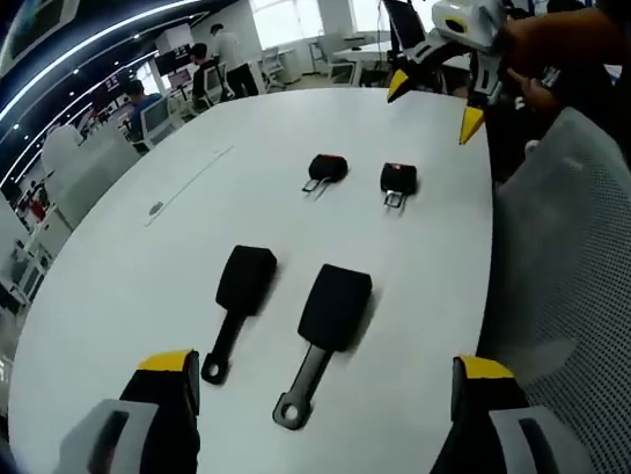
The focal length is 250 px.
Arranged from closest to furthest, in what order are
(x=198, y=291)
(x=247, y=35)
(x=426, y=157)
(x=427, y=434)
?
1. (x=427, y=434)
2. (x=198, y=291)
3. (x=426, y=157)
4. (x=247, y=35)

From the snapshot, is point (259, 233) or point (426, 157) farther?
point (426, 157)

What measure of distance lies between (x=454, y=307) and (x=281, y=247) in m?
0.21

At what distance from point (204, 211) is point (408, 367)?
377mm

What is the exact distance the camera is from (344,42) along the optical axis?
2.48 m

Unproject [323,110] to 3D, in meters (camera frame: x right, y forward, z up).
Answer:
(0.020, 0.590, 0.335)

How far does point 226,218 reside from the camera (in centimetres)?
36.5

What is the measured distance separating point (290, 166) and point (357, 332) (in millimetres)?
312

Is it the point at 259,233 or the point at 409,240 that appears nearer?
the point at 409,240

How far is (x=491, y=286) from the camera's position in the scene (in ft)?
0.76

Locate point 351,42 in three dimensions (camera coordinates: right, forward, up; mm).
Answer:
(475, 2583, 2688)

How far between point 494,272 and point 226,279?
12.36 inches

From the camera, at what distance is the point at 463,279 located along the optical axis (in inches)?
8.72

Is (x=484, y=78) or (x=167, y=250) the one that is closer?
(x=484, y=78)

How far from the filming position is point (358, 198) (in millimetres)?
332

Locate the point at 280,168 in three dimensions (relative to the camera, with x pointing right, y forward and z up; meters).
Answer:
(-0.063, 0.426, 0.122)

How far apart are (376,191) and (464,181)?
14.2cm

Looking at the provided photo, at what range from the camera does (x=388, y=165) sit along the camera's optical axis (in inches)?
12.91

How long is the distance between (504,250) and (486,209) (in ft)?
0.21

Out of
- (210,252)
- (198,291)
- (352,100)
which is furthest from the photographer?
(352,100)

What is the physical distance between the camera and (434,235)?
0.872 ft

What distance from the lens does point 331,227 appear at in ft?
1.01

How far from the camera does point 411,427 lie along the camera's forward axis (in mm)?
145
